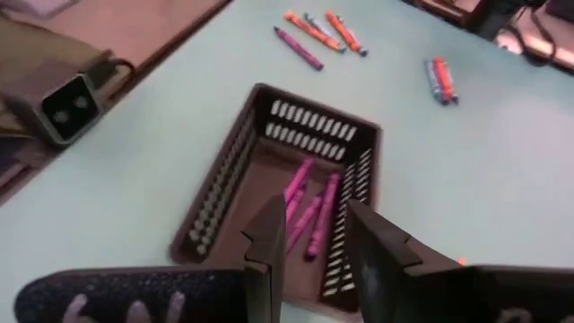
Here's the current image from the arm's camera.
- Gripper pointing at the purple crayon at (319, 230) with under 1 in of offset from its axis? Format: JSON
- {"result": false}
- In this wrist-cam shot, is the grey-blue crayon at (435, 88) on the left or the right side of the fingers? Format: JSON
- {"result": "right"}
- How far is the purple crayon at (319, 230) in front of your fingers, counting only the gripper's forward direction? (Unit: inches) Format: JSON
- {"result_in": 3.9}
